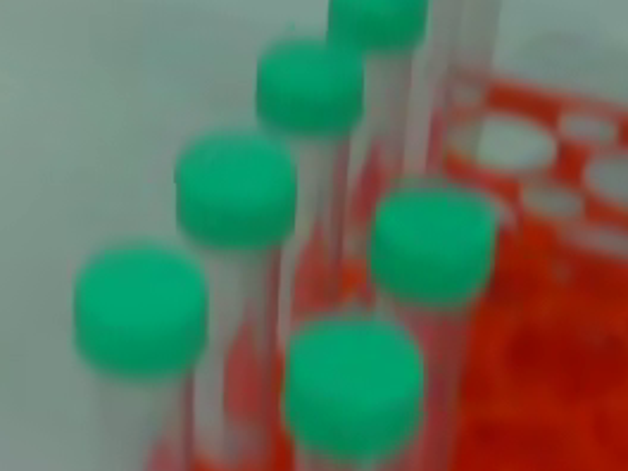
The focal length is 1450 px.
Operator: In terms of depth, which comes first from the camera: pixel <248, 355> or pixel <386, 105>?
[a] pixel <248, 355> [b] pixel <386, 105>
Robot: a
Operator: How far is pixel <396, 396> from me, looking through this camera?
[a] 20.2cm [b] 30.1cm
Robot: a
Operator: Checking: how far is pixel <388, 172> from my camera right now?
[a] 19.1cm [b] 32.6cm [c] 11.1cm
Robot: b
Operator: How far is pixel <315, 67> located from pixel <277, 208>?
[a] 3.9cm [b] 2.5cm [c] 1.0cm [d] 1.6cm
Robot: a
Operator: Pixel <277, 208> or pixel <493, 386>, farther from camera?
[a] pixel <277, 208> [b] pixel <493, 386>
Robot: b
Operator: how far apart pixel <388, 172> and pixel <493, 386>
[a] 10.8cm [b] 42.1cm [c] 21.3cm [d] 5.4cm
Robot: d
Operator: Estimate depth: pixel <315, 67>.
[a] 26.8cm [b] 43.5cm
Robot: a
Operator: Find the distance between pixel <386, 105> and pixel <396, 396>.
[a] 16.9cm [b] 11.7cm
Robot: b
